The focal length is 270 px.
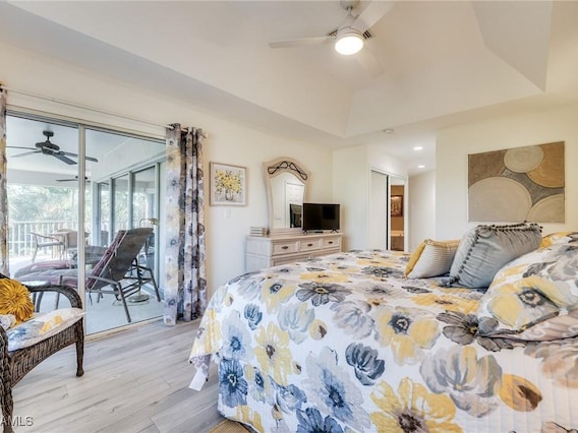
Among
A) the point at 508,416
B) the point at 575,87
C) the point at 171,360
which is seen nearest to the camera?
the point at 508,416

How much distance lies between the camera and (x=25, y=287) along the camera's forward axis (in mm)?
1733

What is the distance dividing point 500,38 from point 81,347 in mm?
4161

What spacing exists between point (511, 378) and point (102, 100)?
3255mm

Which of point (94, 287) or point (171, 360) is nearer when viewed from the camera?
point (171, 360)

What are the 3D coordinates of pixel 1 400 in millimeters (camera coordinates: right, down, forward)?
(-1373, 881, 1271)

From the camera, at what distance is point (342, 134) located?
4101 mm

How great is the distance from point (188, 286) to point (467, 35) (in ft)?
12.4

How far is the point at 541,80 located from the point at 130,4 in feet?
11.5

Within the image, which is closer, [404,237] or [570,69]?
[570,69]

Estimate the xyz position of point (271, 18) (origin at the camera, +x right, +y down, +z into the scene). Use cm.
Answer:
(-16, -181, 244)

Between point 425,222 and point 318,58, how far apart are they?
18.1 ft

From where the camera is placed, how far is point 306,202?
4.38 metres

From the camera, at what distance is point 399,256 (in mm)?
2344

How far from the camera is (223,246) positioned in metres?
3.40

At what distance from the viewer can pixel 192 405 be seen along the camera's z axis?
5.25 feet

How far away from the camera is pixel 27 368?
1446mm

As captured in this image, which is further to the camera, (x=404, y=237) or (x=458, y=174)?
(x=404, y=237)

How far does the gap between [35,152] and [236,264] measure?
7.45 feet

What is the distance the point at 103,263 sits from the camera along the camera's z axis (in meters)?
2.60

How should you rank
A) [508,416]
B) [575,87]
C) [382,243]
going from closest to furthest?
1. [508,416]
2. [575,87]
3. [382,243]

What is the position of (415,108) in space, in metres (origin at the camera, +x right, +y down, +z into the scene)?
(1.57, -1.34, 3.33)

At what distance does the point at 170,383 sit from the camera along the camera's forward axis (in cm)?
180
